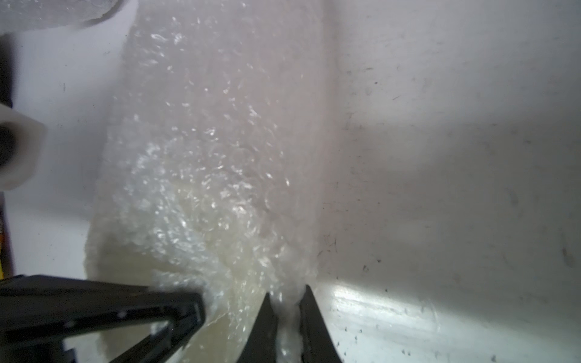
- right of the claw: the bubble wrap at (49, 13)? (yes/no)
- no
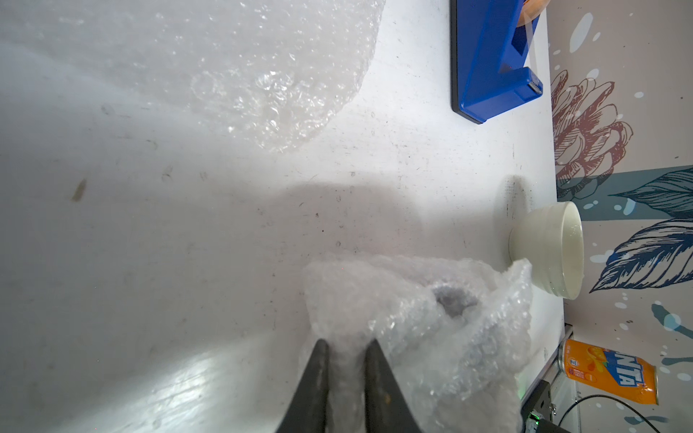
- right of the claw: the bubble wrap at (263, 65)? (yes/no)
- no
